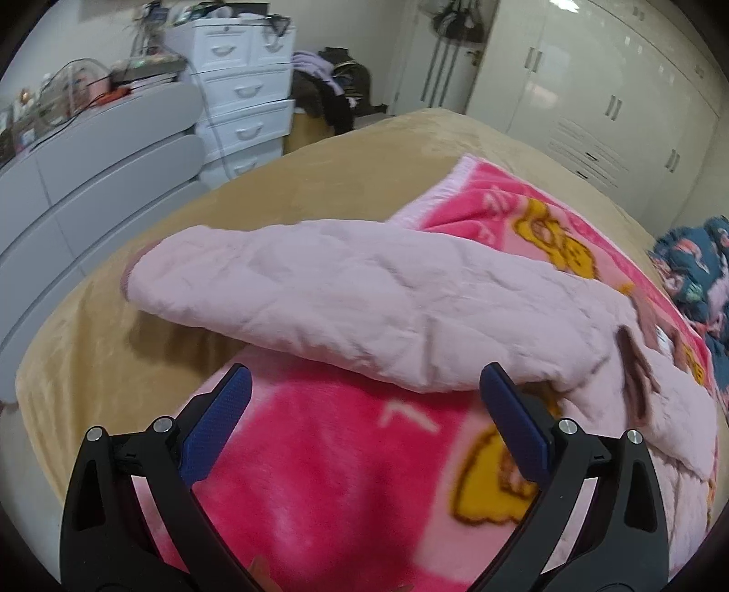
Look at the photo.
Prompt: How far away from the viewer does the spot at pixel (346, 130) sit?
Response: The camera sees the spot at pixel (346, 130) at a depth of 141.5 cm.

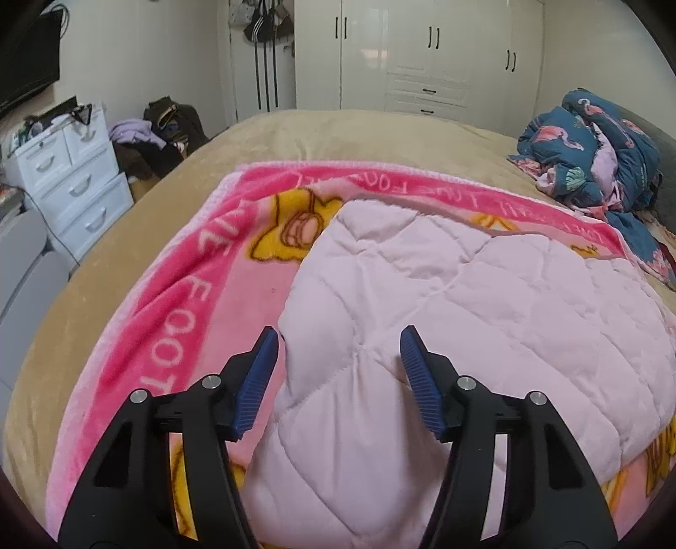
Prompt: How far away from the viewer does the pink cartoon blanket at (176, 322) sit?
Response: The camera sees the pink cartoon blanket at (176, 322) at a depth of 24.8 cm.

